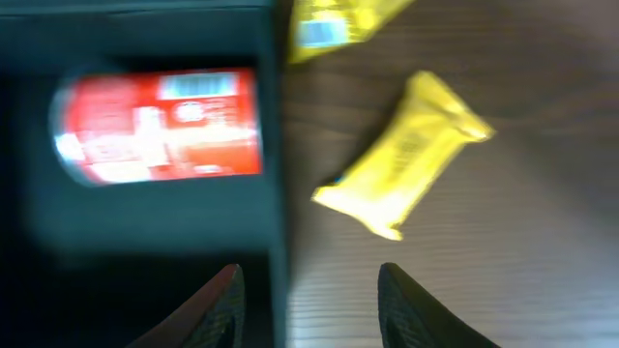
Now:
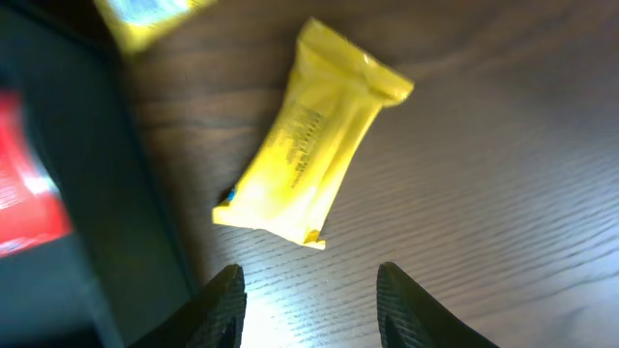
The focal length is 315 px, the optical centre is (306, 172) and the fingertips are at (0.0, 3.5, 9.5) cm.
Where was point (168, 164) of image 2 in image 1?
[291, 148]
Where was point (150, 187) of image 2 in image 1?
[277, 160]
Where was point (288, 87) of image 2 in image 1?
[396, 113]
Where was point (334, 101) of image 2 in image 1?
[432, 129]
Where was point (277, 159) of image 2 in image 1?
[381, 160]
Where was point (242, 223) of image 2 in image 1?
[336, 206]
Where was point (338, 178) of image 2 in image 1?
[423, 185]
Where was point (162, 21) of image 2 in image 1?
[323, 47]
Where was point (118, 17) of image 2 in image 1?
[298, 40]
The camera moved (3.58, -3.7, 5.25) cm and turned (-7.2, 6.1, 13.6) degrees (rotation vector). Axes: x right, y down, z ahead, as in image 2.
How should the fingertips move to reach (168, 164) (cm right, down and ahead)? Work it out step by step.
In image 1: (291, 148)
Lens distortion: small
Without the rotation = (291, 148) rotated by (7.2, -6.1, -13.6) degrees = (247, 116)
Parallax in x = 247 − 168 = 79 px
Pixels from centre = 247 − 306 = -59 px
Depth = (focal length × move right − pixels from centre × move ahead) ÷ parallax = (315 × 3.58 − (-59) × 5.25) ÷ 79 = (1127.7 − (-309.75)) ÷ 79 = 1437.45 ÷ 79 = 18.2 cm
Right of the camera = (x − centre x) × depth ÷ focal length = (168 − 306) × 18.2 ÷ 315 = -8.0 cm
Down from the camera = (y − centre y) × depth ÷ focal length = (164 − 172) × 18.2 ÷ 315 = -0.5 cm
From the fingertips = (right, down, depth) − fingertips = (-8.0, -0.5, 18.2) − (0.0, 3.5, 9.5) = (-8.0, -4.0, 8.7) cm
Between the fingers? no
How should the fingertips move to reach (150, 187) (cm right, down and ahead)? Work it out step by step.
In image 1: (277, 160)
Lens distortion: small
Without the rotation = (277, 160) rotated by (7.2, -6.1, -13.6) degrees = (236, 131)
Parallax in x = 236 − 150 = 86 px
Pixels from centre = 236 − 306 = -70 px
Depth = (focal length × move right − pixels from centre × move ahead) ÷ parallax = (315 × 3.58 − (-70) × 5.25) ÷ 86 = (1127.7 − (-367.5)) ÷ 86 = 1495.2 ÷ 86 = 17.4 cm
Right of the camera = (x − centre x) × depth ÷ focal length = (150 − 306) × 17.4 ÷ 315 = -8.6 cm
Down from the camera = (y − centre y) × depth ÷ focal length = (187 − 172) × 17.4 ÷ 315 = 0.8 cm
From the fingertips = (right, down, depth) − fingertips = (-8.6, 0.8, 17.4) − (0.0, 3.5, 9.5) = (-8.6, -2.7, 7.9) cm
Between the fingers? no
